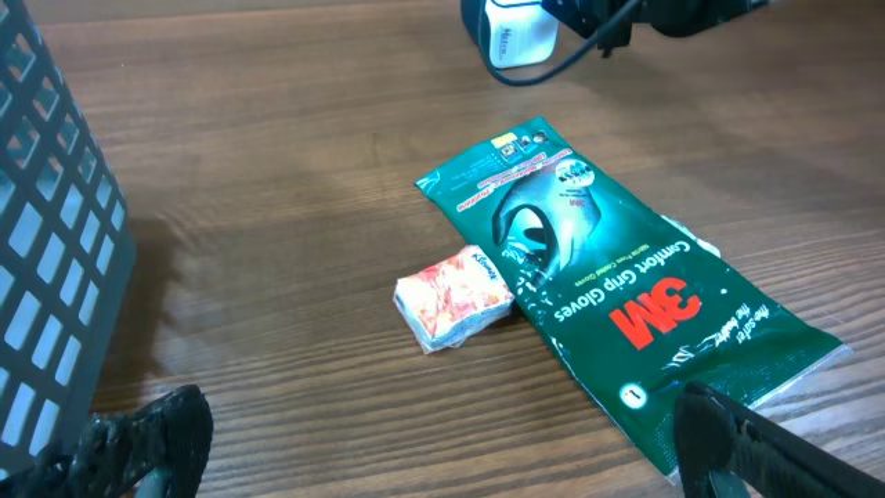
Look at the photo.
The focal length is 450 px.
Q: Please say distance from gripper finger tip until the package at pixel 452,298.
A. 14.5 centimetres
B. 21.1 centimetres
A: B. 21.1 centimetres
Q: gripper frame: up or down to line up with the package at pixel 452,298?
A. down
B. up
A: A. down
